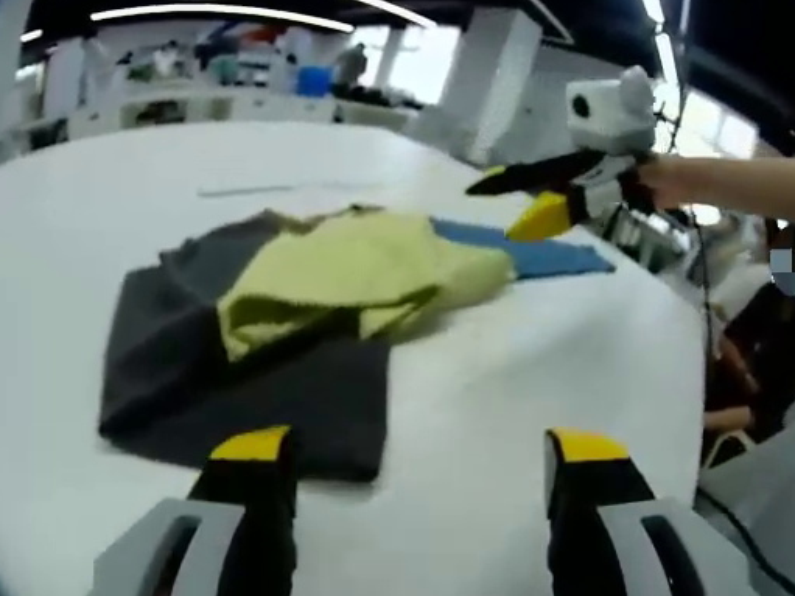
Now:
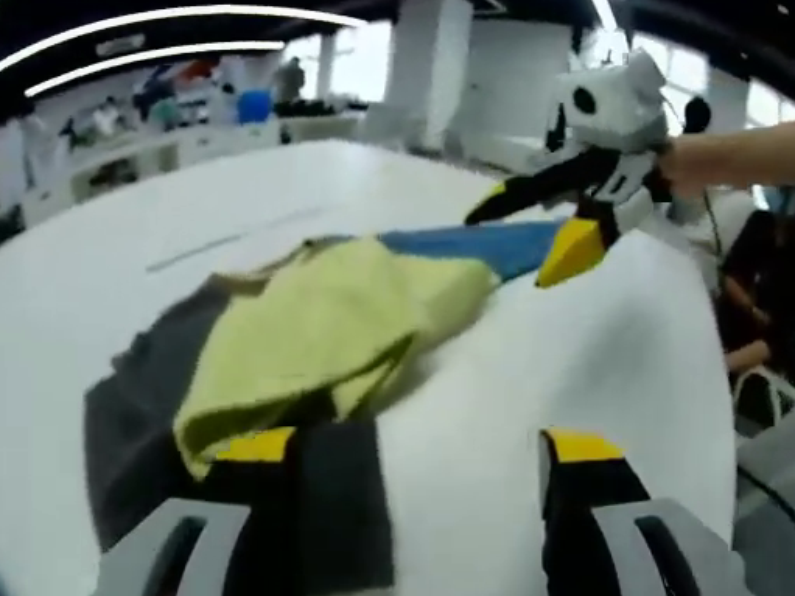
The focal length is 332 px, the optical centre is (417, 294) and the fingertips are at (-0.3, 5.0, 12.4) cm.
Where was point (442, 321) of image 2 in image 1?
[464, 288]
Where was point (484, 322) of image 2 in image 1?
[499, 303]
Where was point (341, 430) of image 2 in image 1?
[361, 346]
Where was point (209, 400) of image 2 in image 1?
[256, 292]
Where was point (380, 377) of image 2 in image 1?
[404, 312]
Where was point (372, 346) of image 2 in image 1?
[404, 287]
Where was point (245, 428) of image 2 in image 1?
[282, 322]
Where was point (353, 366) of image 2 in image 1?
[385, 298]
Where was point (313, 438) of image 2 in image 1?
[336, 347]
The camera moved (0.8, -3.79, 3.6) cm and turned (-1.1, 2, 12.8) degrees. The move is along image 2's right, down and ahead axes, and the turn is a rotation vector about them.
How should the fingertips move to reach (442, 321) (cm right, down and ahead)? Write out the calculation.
In image 1: (464, 288)
Lens distortion: small
Without the rotation = (464, 288) rotated by (1.1, -2, -12.8) degrees = (449, 273)
Parallax in y = 273 - 321 = -48 px
Pixels from centre = 273 - 294 = -21 px
Depth = (focal length * move down - pixels from centre * move ahead) / parallax = (332 * (-3.79) - (-21) * 3.6) / (-48) = (-1258.28 - (-75.6)) / (-48) = -1182.68 / (-48) = 24.6 cm
Right of the camera = (x - centre x) * depth / focal length = (442 - 417) * 24.6 / 332 = 1.9 cm
Down from the camera = (y - centre y) * depth / focal length = (321 - 294) * 24.6 / 332 = 2.0 cm
Offset = (right, down, depth) - fingertips = (1.9, 2.0, 24.6) - (-0.3, 5.0, 12.4) = (2.2, -3.0, 12.2) cm
Between the fingers? no
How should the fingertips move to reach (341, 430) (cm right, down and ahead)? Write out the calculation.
In image 1: (361, 346)
Lens distortion: too large to triangulate
Depth by eye ≈ 16.7 cm
Right of the camera ≈ -4.2 cm
Down from the camera ≈ 7.4 cm
Offset = (right, down, depth) - fingertips = (-4.2, 7.4, 16.7) - (-0.3, 5.0, 12.4) = (-3.9, 2.4, 4.3) cm
Between the fingers? no
